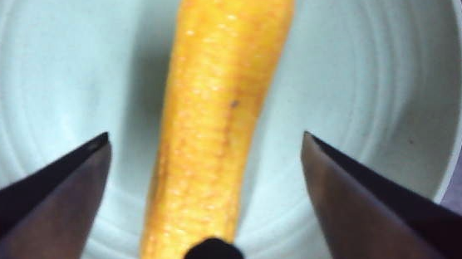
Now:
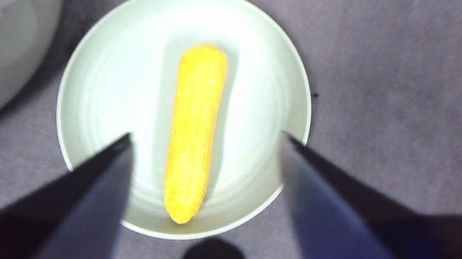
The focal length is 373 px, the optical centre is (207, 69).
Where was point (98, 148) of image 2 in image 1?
[8, 160]
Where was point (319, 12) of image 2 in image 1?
out of view
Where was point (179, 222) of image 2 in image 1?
out of view
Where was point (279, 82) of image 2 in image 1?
[390, 46]
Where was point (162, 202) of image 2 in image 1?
out of view
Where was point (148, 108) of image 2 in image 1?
[109, 82]
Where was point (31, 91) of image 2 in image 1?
out of view
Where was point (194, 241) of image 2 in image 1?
out of view
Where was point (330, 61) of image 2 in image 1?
out of view
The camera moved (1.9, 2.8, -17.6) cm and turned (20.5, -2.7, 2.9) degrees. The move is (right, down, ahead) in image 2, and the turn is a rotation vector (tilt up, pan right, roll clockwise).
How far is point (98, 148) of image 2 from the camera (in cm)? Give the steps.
In image 1: (8, 160)
Lens distortion: small
Corrected for the turn = (8, 160) rotated by (-20.5, 2.7, -2.9) degrees = (7, 330)
Shift in y = 330 - 148 = 182 px
Pixels from centre = 330 - 69 = 261 px
Depth = (focal length * move down - pixels from centre * move ahead) / shift = (373 * 2.8 - 261 * (-17.6)) / 182 = (1044.4 - (-4593.6)) / 182 = 5638 / 182 = 31.0 cm
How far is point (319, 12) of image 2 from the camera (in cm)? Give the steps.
In image 1: out of view, so can't triangulate
Depth by eye ≈ 34.3 cm
